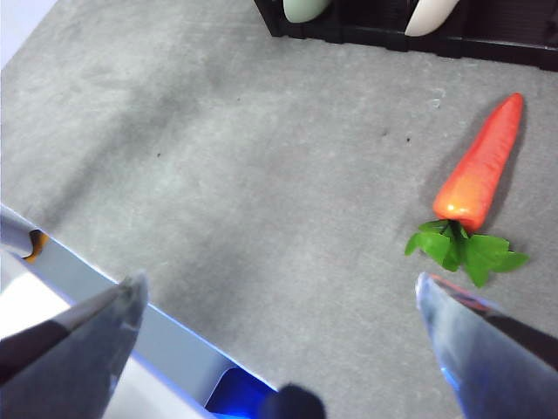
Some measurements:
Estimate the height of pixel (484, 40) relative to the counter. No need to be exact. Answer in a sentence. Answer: Measured up from the counter, pixel (484, 40) is at 2cm.
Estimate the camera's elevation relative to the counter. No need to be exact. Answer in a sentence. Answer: The camera is 34cm above the counter.
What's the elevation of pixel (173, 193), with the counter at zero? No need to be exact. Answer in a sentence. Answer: Relative to the counter, the height of pixel (173, 193) is 0cm.
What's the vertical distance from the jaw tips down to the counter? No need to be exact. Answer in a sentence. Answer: The tool tip's height over the counter is 21cm.
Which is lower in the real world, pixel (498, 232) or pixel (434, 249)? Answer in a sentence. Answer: Of pixel (498, 232) and pixel (434, 249), pixel (498, 232) is lower.
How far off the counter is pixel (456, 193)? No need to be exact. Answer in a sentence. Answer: Pixel (456, 193) is 4cm above the counter.
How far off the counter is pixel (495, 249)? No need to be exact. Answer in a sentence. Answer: Relative to the counter, the height of pixel (495, 249) is 4cm.
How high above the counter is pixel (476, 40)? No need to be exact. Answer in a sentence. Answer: Pixel (476, 40) is 2cm above the counter.
